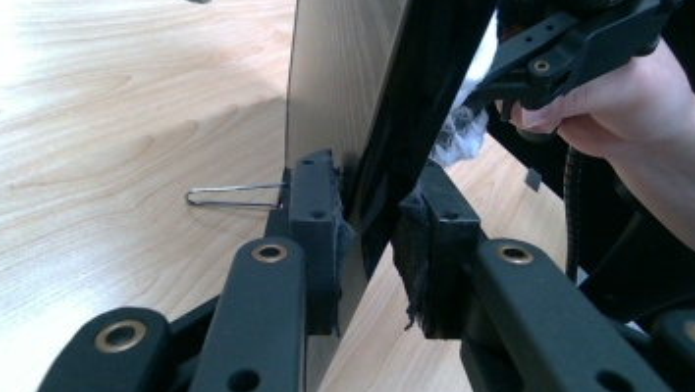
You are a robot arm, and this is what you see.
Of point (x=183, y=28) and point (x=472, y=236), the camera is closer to point (x=472, y=236).
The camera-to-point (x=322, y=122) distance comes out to 0.169 m.
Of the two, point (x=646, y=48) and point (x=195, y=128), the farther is point (x=195, y=128).
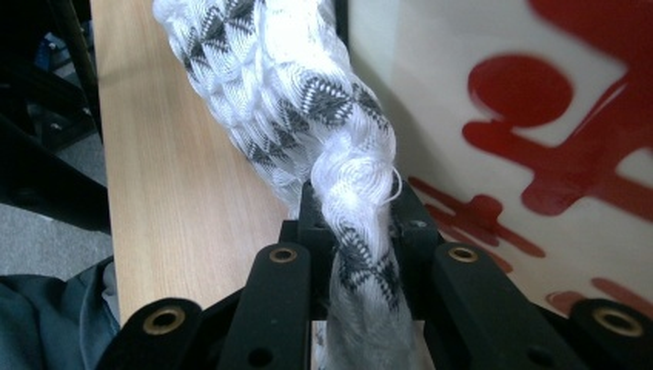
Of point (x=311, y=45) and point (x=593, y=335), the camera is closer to point (x=593, y=335).
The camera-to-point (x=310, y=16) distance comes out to 0.084 m.
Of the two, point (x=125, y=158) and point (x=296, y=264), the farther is point (x=125, y=158).
